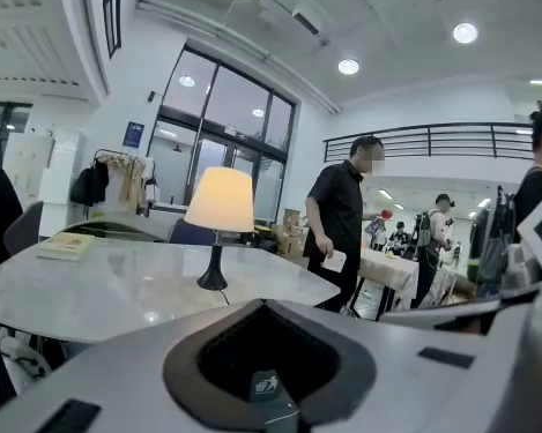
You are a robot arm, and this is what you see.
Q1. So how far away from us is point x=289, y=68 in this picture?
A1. approx. 3.723 m

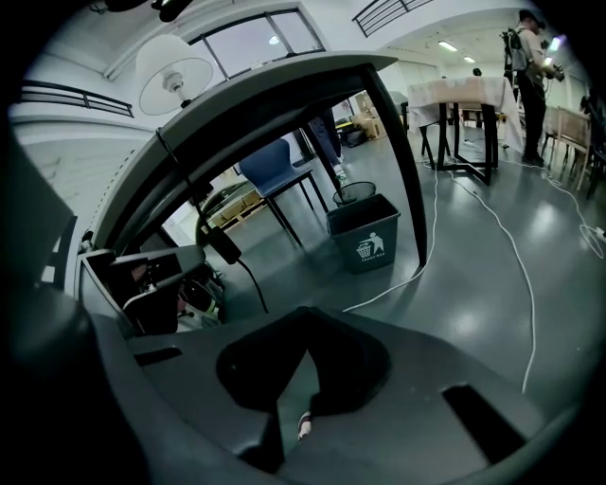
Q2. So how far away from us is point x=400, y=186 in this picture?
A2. approx. 1.062 m

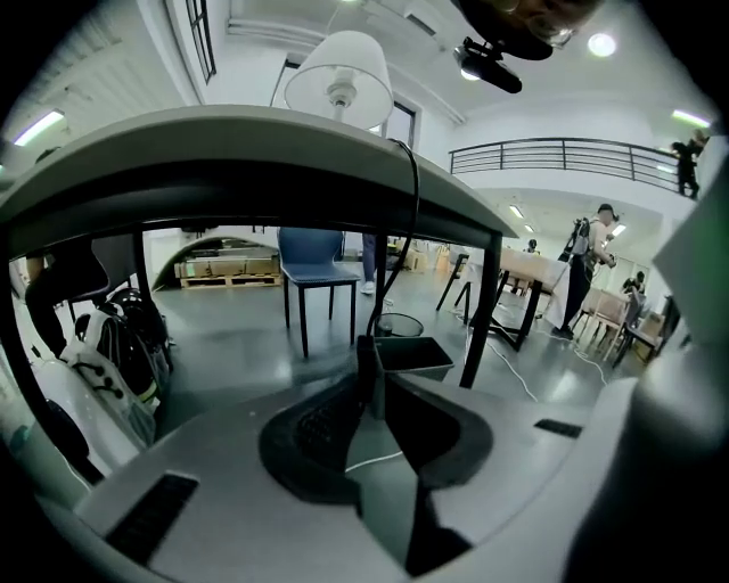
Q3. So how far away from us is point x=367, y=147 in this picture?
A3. approx. 0.104 m

